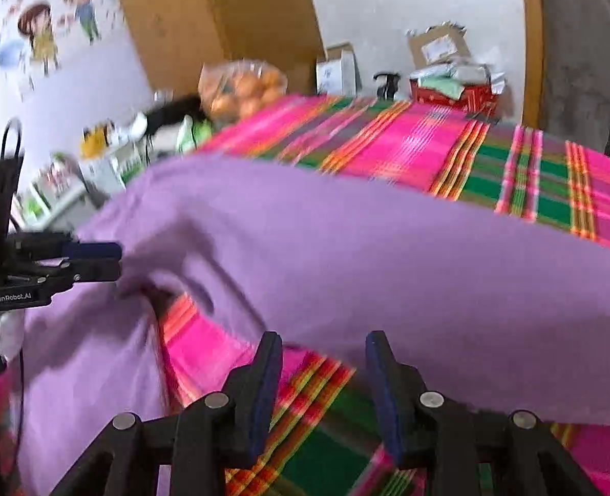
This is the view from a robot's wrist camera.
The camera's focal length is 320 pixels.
Identify whichever of the point at (335, 22) and the point at (174, 112) lies farther from the camera.
=> The point at (335, 22)
I'd like the distance from the camera to the point at (202, 125). No need to be exact.
=> 95 cm
how far away is the point at (398, 311) from the camera in this shot
No need to be exact.
=> 21 cm
what is distance of the point at (405, 139) to the camera
No need to be exact.
=> 40 cm
Which sits closer to the camera, the point at (169, 357) or the point at (189, 252), in this frame?
=> The point at (169, 357)
What's the as-the-crow-flies distance from the point at (202, 125) to the point at (398, 311)? No need to be exact.
=> 96 cm
